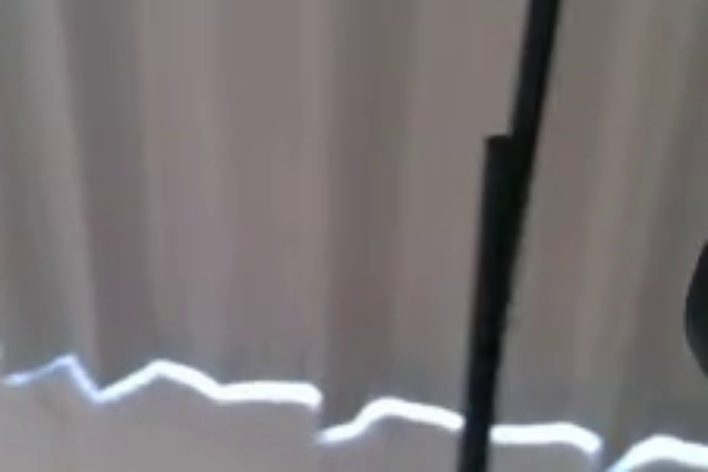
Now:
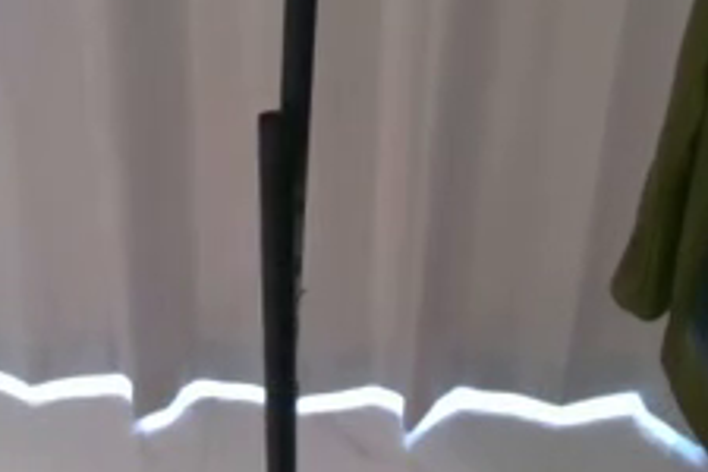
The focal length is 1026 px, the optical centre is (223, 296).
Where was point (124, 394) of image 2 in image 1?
[310, 404]
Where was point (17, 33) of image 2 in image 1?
[242, 40]
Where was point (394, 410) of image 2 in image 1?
[587, 450]
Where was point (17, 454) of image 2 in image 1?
[202, 450]
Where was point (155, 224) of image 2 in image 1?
[359, 238]
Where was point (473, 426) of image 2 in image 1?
out of view
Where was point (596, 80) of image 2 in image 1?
out of view
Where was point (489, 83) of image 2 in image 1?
out of view
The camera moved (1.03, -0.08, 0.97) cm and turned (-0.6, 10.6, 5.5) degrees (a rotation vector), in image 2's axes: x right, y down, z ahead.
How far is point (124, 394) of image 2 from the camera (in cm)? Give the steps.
In image 1: (310, 404)
Lens distortion: small
Corrected for the turn = (310, 404) rotated by (0.6, -10.6, -5.5) degrees = (129, 393)
Disparity in x = 129 − 124 = 5 px, too small to triangulate
Estimated depth ≈ 163.2 cm
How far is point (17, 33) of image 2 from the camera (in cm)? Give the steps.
In image 1: (242, 40)
Lens distortion: small
Corrected for the turn = (242, 40) rotated by (0.6, -10.6, -5.5) degrees = (25, 33)
Disparity in x = 25 − 17 = 8 px, too small to triangulate
Estimated depth ≈ 137.4 cm
